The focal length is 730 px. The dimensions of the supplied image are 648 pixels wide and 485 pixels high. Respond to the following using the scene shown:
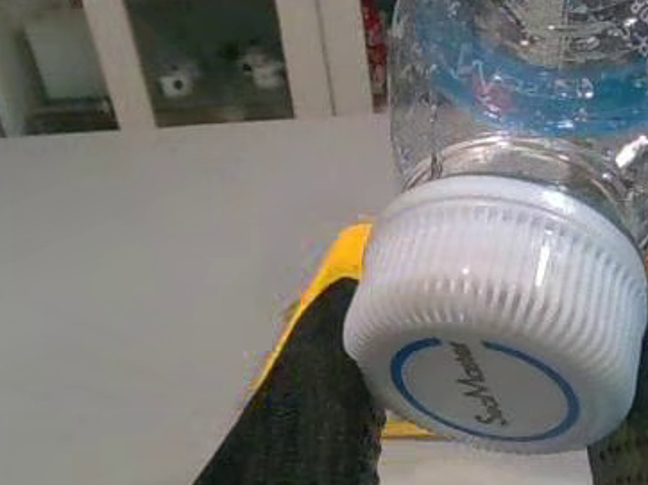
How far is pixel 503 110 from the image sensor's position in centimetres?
9.5

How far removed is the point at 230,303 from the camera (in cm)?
37.5

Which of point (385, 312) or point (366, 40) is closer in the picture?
point (385, 312)

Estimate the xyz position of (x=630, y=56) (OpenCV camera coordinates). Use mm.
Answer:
(41, -25, 94)

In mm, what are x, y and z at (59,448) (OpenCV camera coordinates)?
(-102, 80, 293)

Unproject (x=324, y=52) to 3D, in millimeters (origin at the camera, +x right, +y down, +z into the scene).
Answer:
(3, -268, 1040)

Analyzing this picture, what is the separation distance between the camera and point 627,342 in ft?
0.212

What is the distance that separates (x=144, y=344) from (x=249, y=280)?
67 millimetres

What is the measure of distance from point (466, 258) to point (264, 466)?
0.026m

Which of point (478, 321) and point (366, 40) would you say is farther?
point (366, 40)

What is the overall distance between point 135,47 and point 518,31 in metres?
1.050

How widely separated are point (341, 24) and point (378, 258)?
995 millimetres

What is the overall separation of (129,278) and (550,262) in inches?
14.82

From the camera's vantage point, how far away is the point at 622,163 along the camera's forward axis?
3.57 inches

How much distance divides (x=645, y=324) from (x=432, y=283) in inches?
0.95

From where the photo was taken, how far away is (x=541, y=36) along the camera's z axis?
0.317 ft

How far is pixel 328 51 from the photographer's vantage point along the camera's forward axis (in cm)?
103.9

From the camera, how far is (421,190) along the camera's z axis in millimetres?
74

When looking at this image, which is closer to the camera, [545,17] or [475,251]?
[475,251]

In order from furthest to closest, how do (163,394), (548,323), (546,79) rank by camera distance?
1. (163,394)
2. (546,79)
3. (548,323)

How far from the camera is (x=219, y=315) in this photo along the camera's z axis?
0.365 meters

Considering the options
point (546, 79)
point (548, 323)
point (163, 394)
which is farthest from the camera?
point (163, 394)

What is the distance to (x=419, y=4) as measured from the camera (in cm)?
11.2
